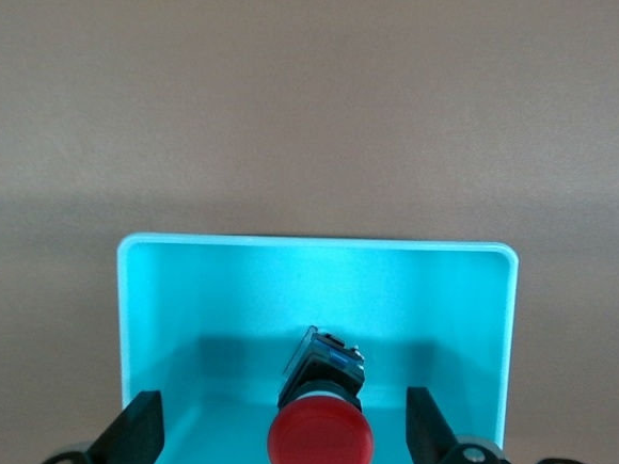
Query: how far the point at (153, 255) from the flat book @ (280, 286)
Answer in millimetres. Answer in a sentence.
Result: I don't see any flat book in this image.
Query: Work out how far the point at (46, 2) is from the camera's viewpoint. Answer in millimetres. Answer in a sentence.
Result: The range from the camera to the point at (46, 2) is 210 millimeters.
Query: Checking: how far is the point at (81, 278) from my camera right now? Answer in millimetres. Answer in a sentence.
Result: Along the camera's viewing axis, the point at (81, 278) is 222 millimeters out.
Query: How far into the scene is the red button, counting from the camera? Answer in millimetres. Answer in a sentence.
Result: The distance between the lens and the red button is 146 millimeters.
